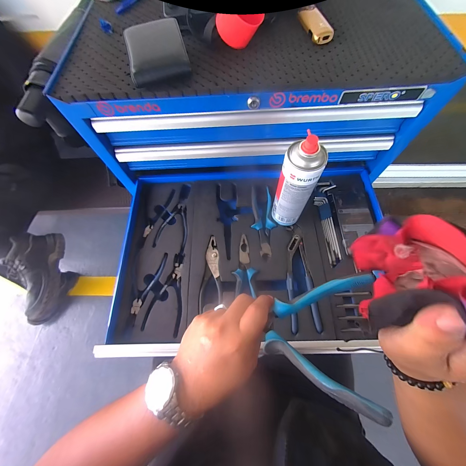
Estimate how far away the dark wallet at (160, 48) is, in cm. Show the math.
Opposite edges: (148, 21), (163, 81)
True size across the view ~ 9.6 cm
Size in pixels = sqrt((163 - 148)**2 + (81 - 21)**2) = 62 px
Focal length ~ 210 px
Distance = focal length * true size / size in pixels = 210 * 9.6 / 62 = 32.5 cm
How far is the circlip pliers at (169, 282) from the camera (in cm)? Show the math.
Opposite edges: (177, 255), (141, 330)
True size across the view ~ 18.0 cm
Size in pixels = sqrt((177 - 141)**2 + (330 - 255)**2) = 83 px
Distance = focal length * true size / size in pixels = 210 * 18.0 / 83 = 45.5 cm
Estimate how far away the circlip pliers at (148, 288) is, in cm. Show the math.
Opposite edges: (167, 253), (130, 317)
True size across the view ~ 16.3 cm
Size in pixels = sqrt((167 - 130)**2 + (317 - 253)**2) = 74 px
Distance = focal length * true size / size in pixels = 210 * 16.3 / 74 = 46.3 cm
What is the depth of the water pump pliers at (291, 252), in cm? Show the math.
Opposite edges: (287, 227), (297, 322)
True size across the view ~ 20.5 cm
Size in pixels = sqrt((297 - 287)**2 + (322 - 227)**2) = 96 px
Distance = focal length * true size / size in pixels = 210 * 20.5 / 96 = 44.8 cm
